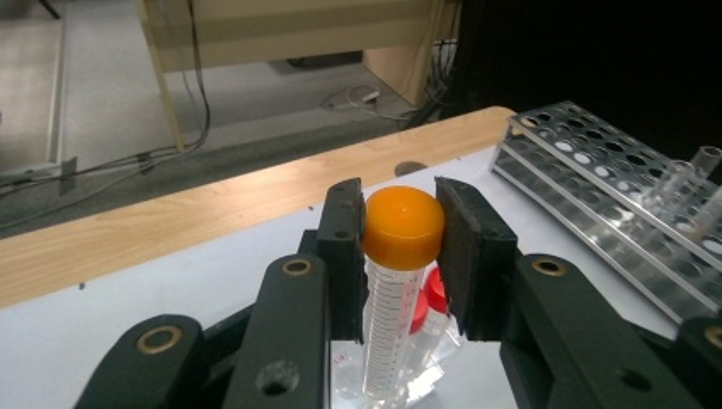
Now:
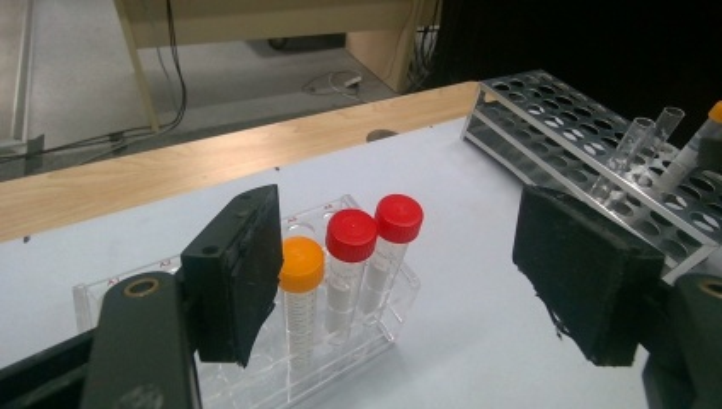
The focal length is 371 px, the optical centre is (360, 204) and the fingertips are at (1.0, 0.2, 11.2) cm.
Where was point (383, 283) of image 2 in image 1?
[429, 342]
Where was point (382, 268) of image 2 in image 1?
[429, 332]
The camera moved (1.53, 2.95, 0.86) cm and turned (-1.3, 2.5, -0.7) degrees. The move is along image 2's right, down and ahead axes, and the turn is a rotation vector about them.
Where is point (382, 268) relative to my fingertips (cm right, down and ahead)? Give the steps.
Match in image 1: (429, 332)
Lens distortion: small
With the camera's turn undone = (429, 332) rotated by (1.3, -2.5, 0.7) degrees = (410, 323)
Shift in y = 323 - 268 = 55 px
Pixels from centre = 323 - 204 = 119 px
Depth = (focal length × move down - pixels from centre × move ahead) / shift = (371 × 2.95 - 119 × 0.86) / 55 = (1094.45 - 102.34) / 55 = 992.11 / 55 = 18.0 cm
Right of the camera = (x - centre x) × depth / focal length = (382 - 360) × 18.0 / 371 = 1.1 cm
Down from the camera = (y - centre y) × depth / focal length = (268 - 204) × 18.0 / 371 = 3.1 cm
From the fingertips = (right, down, depth) - fingertips = (1.1, 3.1, 18.0) - (1.0, 0.2, 11.2) = (0.1, 2.9, 6.8) cm
Between the fingers? no
